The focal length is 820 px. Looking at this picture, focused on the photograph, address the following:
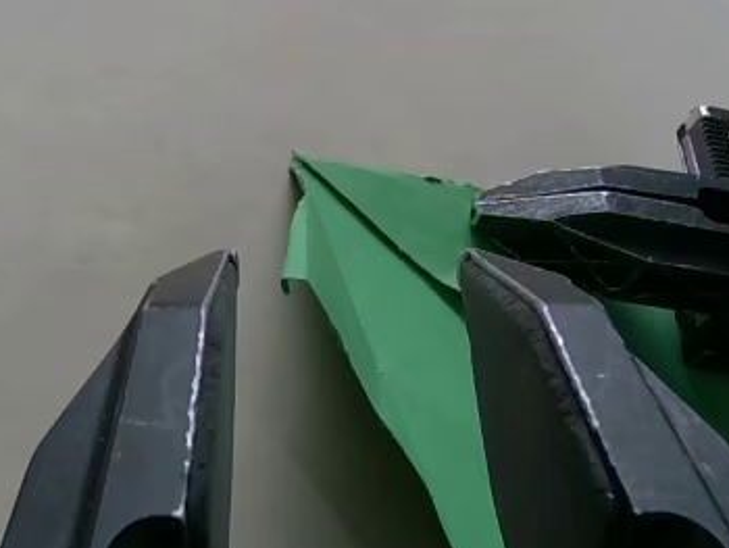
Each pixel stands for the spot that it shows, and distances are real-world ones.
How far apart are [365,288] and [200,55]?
78 mm

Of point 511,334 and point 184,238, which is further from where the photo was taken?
point 184,238

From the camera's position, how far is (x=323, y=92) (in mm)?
228

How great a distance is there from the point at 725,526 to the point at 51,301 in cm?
12.3

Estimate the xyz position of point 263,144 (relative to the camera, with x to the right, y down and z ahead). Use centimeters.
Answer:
(-2.6, -3.2, 20.4)

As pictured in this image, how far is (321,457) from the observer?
166 mm

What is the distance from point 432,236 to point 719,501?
5.33 inches

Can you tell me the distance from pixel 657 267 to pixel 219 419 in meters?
0.143

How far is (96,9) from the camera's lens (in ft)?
0.649

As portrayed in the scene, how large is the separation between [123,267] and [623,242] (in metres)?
0.110

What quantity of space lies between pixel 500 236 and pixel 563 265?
0.052 feet

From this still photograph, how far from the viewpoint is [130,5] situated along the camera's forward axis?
0.672ft

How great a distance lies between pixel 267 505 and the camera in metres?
0.155

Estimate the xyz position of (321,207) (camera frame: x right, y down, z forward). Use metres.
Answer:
(-0.010, -0.016, 0.195)

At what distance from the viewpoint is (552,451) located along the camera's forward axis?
0.073 m

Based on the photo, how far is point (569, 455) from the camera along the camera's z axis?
0.070 m

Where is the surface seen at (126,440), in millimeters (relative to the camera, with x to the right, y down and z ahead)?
(-19, 13, 65)

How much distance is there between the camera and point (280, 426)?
165 mm

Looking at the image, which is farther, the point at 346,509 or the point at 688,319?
the point at 688,319

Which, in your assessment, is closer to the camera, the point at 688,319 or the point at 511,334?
the point at 511,334

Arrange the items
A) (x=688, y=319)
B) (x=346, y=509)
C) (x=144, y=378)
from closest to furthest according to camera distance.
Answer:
(x=144, y=378) → (x=346, y=509) → (x=688, y=319)

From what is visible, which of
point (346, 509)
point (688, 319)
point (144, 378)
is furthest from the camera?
point (688, 319)

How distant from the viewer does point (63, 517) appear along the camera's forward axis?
6.1 cm
